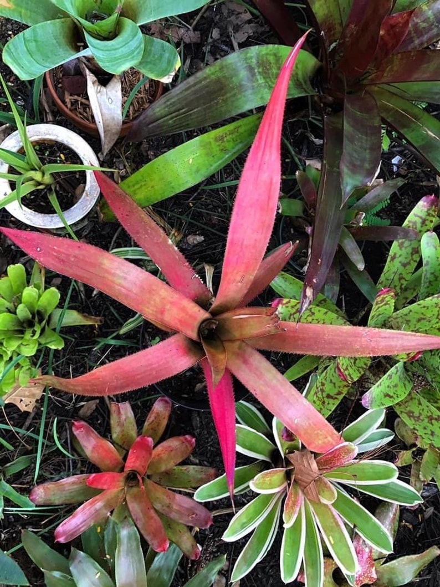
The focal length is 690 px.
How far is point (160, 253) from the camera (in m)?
0.815
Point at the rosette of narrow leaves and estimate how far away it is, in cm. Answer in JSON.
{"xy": [133, 480], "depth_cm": 101.3}
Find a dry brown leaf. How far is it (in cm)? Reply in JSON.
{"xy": [24, 396], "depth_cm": 112.1}
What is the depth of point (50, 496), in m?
1.001
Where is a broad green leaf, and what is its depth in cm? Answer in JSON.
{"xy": [225, 90], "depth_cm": 93.2}
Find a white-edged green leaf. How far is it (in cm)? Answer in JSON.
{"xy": [258, 544], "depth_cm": 104.5}
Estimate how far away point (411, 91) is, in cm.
97.4
